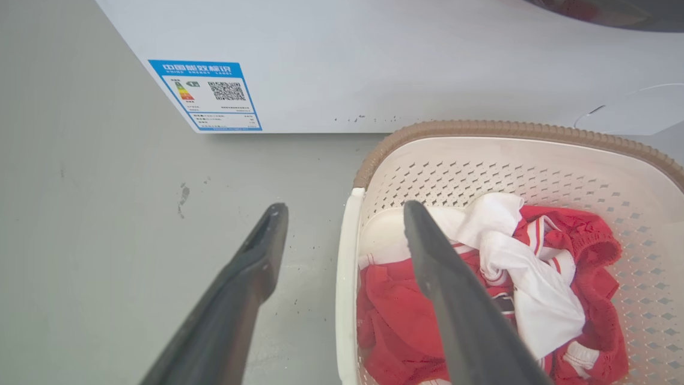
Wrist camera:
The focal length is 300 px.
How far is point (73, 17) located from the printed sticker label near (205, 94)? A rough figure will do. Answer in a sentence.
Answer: Point (73, 17) and the printed sticker label near (205, 94) sit about 38 cm from each other.
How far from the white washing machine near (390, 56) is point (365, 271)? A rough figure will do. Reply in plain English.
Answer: Straight-line distance, point (365, 271) to the white washing machine near (390, 56): 21 cm.
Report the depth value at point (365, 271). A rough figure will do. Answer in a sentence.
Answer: The z-distance from the camera to point (365, 271) is 32 cm.
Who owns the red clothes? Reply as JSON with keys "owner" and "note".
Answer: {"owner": null, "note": "can't tell who owns them from the photo"}
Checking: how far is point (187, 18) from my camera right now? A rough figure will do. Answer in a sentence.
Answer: The depth of point (187, 18) is 21 cm.
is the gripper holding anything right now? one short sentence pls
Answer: No, its jaws are open with nothing held between them.
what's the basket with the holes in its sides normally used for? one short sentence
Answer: It's normally used for holding or carrying laundry.
